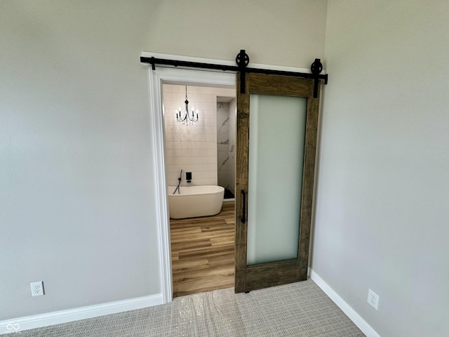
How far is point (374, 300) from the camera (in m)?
1.504
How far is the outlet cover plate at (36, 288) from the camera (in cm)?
158.4
